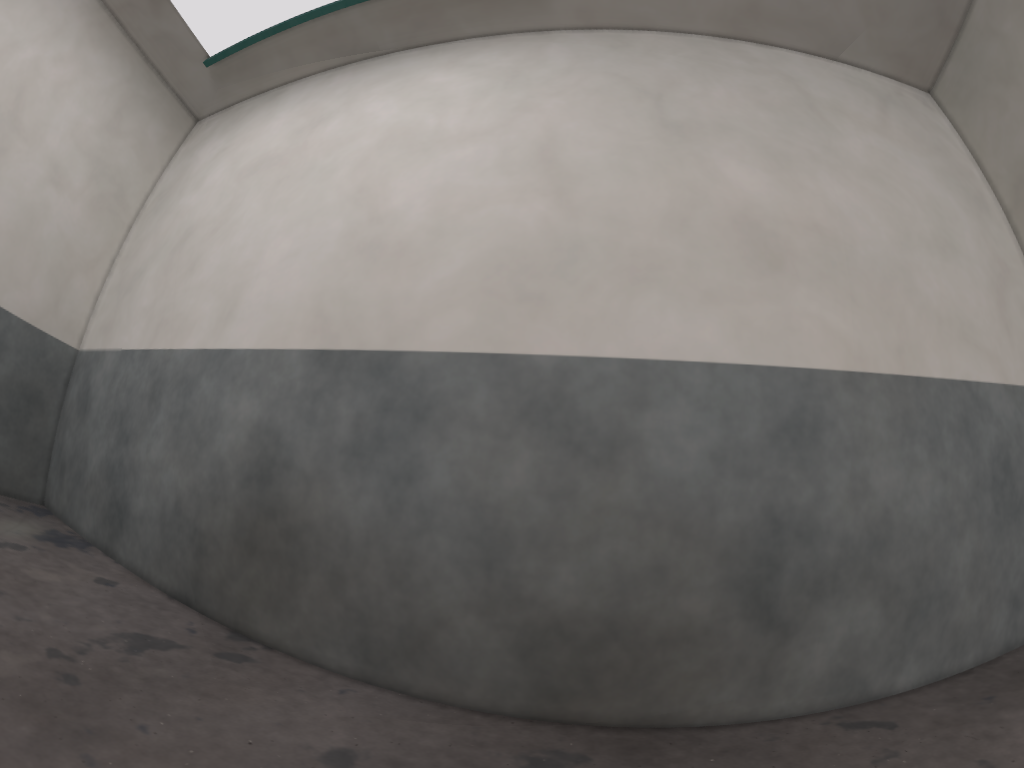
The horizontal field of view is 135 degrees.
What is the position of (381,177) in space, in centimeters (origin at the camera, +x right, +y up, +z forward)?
(-48.4, 76.6, 144.5)

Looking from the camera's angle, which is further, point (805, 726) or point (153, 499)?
point (153, 499)

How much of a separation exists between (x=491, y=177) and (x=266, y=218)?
95.4 centimetres

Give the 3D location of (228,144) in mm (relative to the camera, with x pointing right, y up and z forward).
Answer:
(-1622, 1370, 1860)

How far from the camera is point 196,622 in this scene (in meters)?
0.92

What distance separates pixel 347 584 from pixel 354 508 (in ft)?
0.67

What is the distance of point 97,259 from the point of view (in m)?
1.64

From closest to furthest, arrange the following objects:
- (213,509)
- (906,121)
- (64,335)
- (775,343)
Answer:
(775,343)
(213,509)
(906,121)
(64,335)

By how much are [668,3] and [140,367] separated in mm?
2909

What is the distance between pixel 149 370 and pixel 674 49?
8.896 feet

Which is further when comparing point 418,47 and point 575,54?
point 418,47

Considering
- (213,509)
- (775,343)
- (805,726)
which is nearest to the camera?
(805,726)

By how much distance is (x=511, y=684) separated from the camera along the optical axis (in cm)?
84.2

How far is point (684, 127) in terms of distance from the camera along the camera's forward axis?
51.43 inches

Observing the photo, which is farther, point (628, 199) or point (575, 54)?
point (575, 54)

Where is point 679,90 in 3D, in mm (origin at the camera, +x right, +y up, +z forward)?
(673, 1180, 1386)

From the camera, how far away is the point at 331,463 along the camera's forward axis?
3.603 ft

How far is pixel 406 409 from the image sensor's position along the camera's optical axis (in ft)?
3.65

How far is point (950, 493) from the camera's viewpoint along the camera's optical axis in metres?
0.76

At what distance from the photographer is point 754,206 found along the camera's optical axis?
1.15 m

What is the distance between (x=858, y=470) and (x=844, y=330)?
39.5cm

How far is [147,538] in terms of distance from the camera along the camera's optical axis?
1123 mm

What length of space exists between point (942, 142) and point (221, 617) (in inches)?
139.73
